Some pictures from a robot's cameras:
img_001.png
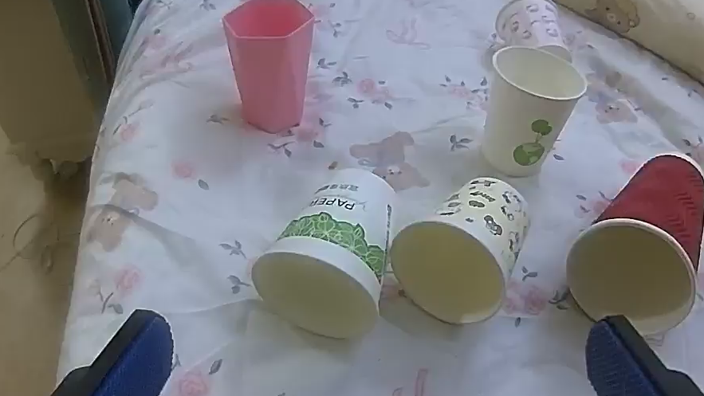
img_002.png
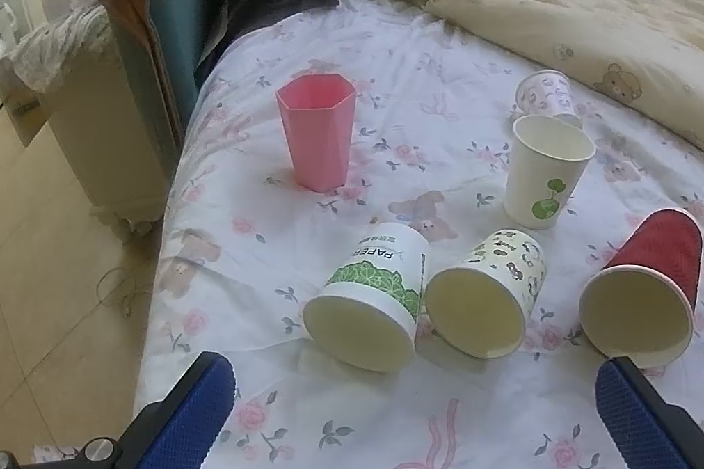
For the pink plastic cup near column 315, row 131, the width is 5.7 centimeters.
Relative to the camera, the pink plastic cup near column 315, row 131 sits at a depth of 33.4 centimeters.
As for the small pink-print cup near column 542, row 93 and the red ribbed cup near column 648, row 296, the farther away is the small pink-print cup.
